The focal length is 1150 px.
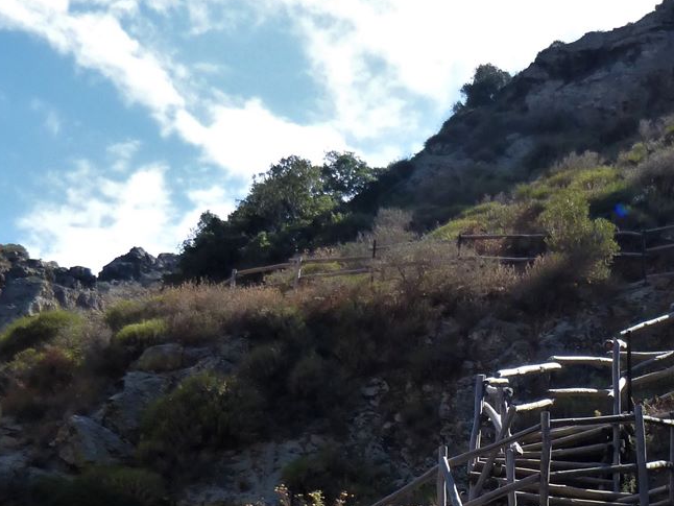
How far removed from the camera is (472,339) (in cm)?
2062

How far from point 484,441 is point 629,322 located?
5573 mm

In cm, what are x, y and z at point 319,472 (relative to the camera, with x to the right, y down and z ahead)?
(-26, 336, 1756)

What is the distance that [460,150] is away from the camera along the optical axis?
4399 cm

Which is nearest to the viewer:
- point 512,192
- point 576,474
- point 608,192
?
point 576,474

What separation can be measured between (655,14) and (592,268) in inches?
1049

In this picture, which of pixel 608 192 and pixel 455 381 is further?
pixel 608 192

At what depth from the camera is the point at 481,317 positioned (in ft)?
69.4

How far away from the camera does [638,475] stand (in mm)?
10654

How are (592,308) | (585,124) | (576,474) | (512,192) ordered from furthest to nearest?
1. (585,124)
2. (512,192)
3. (592,308)
4. (576,474)

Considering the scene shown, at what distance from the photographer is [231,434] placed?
18960mm

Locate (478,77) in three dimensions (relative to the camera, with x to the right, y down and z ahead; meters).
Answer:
(6.55, -8.12, 54.01)

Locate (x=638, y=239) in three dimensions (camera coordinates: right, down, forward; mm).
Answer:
(6249, -277, 24153)

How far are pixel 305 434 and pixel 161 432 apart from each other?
2.38 meters

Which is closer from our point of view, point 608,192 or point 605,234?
point 605,234

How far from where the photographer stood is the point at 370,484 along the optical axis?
17.6 metres

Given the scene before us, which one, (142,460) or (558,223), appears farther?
(558,223)

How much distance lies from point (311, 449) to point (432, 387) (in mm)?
2531

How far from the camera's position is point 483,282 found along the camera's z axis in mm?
21951

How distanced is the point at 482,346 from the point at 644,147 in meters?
14.8

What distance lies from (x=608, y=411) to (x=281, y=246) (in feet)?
64.7

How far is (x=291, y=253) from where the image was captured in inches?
1347

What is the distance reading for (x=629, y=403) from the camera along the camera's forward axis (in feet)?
42.3
